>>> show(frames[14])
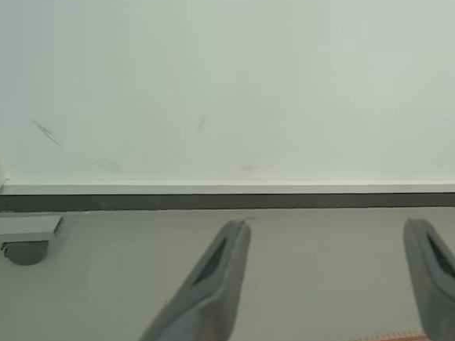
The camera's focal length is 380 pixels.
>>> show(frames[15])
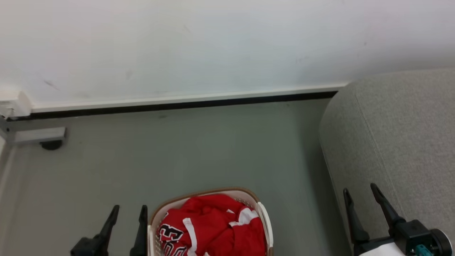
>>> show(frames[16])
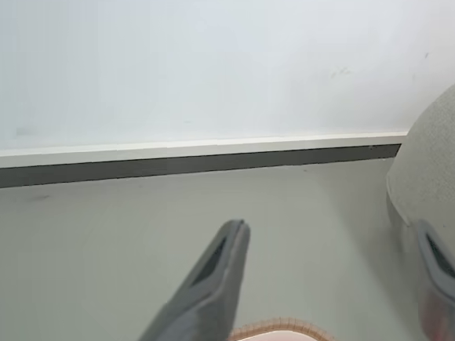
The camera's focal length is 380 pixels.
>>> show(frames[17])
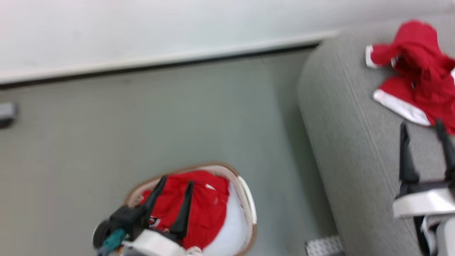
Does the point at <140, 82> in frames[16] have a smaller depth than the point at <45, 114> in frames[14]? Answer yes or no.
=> Yes.
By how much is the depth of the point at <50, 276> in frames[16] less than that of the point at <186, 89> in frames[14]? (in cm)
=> 11.5 cm.
